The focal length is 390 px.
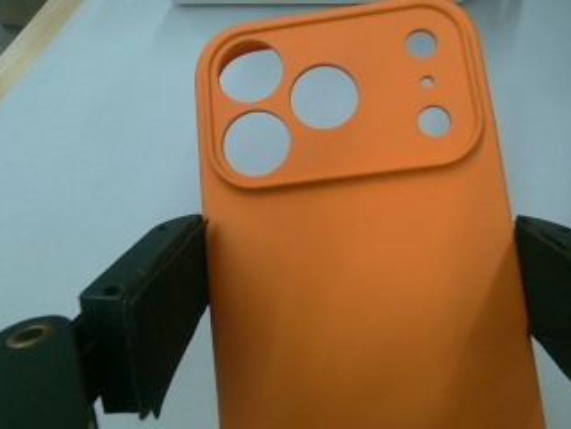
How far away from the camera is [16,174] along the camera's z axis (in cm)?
30.8

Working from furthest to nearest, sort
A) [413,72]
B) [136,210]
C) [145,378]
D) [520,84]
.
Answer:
[136,210], [520,84], [413,72], [145,378]

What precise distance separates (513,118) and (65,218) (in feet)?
0.955

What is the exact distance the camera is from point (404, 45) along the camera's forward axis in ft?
0.279

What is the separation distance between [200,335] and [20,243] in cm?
15.7

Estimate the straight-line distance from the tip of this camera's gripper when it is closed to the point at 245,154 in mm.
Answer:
155

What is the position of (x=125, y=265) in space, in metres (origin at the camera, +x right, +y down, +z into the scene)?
(-0.027, 0.009, 0.069)

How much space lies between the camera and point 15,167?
12.29 inches

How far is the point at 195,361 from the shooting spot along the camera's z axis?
7.95 inches

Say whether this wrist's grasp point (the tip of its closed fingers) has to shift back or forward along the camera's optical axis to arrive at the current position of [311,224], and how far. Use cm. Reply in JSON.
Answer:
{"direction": "back", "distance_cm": 2.8}

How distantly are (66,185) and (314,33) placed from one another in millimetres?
258

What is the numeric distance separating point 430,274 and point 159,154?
0.234 metres

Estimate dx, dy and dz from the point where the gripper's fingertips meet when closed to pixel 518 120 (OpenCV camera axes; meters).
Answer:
(0.112, -0.059, 0.096)

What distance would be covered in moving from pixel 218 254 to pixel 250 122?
7.51 inches

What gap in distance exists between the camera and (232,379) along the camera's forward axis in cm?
8.4

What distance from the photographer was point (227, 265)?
0.282 feet

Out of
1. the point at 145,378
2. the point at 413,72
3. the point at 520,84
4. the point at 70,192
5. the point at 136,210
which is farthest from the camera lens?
the point at 70,192

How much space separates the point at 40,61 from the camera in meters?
0.368

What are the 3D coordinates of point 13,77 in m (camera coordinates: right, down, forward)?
(-0.269, -0.136, 0.401)

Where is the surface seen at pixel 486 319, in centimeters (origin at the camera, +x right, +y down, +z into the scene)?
(4.2, 2.2, 7.7)

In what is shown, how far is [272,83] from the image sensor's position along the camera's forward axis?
27.4 cm

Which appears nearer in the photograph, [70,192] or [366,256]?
[366,256]

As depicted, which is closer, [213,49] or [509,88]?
[213,49]

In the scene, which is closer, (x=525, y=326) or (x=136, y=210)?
(x=525, y=326)

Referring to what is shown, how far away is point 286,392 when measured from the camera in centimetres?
8.1

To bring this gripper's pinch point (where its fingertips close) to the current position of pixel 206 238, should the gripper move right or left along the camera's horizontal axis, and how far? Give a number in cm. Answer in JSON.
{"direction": "left", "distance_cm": 3.7}
